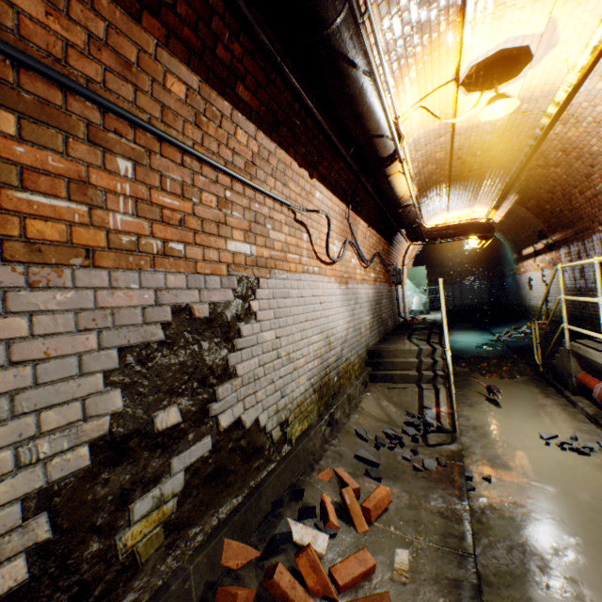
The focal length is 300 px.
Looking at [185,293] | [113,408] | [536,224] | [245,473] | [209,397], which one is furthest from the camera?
[536,224]

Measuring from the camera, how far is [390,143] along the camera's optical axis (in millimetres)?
3254

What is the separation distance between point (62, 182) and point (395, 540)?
10.0ft

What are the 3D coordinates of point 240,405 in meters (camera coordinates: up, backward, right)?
(-0.77, -2.21, -0.45)

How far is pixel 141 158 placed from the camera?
1.58 metres

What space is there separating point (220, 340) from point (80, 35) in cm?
166

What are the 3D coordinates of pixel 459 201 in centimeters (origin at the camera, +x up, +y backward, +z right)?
(314, -953, 502)

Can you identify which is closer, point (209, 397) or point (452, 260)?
point (209, 397)

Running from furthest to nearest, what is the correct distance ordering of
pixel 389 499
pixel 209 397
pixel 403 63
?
pixel 403 63
pixel 389 499
pixel 209 397

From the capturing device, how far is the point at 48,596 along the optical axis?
1113mm

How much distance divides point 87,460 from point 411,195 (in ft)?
16.0

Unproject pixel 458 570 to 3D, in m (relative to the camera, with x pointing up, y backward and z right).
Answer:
(-1.82, -2.04, 1.07)

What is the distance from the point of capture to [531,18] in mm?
3125

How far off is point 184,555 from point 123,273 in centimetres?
156

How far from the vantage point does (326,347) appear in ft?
12.9

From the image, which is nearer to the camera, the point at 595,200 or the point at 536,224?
the point at 595,200

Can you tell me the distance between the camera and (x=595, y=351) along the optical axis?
4.09 meters

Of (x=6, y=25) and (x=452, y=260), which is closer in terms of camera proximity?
(x=6, y=25)

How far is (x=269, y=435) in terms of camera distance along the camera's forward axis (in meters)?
2.54

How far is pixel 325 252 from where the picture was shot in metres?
3.84

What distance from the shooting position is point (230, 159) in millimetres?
2221

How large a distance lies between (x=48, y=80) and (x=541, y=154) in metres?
7.89

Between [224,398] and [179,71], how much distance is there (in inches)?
78.6
